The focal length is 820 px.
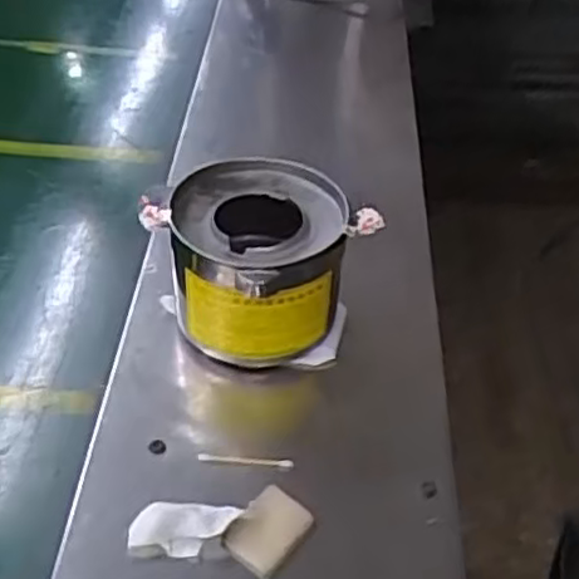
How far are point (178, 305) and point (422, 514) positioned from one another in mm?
265

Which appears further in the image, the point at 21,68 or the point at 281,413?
the point at 21,68

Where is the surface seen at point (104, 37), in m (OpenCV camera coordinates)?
(-0.263, -0.360, 1.142)

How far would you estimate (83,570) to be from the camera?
532 millimetres

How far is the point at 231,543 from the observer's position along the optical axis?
0.551 m

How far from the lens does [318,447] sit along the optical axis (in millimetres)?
629

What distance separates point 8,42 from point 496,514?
1068mm

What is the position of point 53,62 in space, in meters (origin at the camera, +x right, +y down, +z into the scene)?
(-0.316, -0.304, 1.073)

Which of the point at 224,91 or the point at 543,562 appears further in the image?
the point at 543,562

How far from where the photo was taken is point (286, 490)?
23.00 inches

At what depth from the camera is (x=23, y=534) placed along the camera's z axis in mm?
579

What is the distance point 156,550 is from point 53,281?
308 millimetres

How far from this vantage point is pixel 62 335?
0.715 m

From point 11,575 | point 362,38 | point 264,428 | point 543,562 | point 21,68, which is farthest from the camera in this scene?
point 362,38

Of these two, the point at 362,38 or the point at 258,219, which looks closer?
the point at 258,219

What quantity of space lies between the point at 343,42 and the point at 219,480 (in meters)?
1.006

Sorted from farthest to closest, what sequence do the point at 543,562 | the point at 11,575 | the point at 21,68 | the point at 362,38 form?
the point at 362,38 > the point at 543,562 > the point at 21,68 > the point at 11,575

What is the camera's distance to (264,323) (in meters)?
0.621

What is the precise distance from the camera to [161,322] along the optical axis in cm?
69.4

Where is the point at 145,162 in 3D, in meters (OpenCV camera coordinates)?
(-0.163, -0.143, 0.912)

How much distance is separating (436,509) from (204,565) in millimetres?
166

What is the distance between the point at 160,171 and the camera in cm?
93.1

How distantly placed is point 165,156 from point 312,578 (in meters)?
0.534
